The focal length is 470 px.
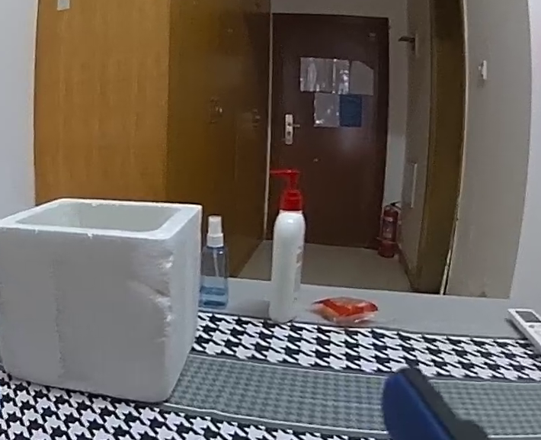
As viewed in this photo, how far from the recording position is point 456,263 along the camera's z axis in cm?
216.6

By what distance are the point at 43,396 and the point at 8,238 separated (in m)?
0.155

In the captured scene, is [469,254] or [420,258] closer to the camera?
[469,254]

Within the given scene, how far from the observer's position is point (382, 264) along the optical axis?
11.968 ft

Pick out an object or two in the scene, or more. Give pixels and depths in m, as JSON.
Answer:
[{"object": "small spray bottle", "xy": [212, 271], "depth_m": 0.647}, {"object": "white pump bottle", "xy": [286, 265], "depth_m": 0.597}, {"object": "small red packet", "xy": [344, 307], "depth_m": 0.619}]

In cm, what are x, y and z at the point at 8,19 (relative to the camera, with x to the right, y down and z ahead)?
(-95.0, -77.5, 143.9)

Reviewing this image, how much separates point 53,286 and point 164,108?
1.341 meters

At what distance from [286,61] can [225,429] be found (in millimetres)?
3927

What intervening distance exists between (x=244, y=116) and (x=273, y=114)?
1078 mm

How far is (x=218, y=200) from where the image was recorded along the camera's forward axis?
8.129 feet

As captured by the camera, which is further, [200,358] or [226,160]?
[226,160]

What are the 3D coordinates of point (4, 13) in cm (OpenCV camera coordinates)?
(-95.1, -78.7, 140.3)

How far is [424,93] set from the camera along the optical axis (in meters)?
3.122

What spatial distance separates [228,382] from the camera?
45.4 centimetres

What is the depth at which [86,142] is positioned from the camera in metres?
1.683

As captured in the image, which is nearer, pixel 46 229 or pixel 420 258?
pixel 46 229

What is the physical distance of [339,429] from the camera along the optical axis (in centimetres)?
38.2

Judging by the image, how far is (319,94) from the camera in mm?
3982
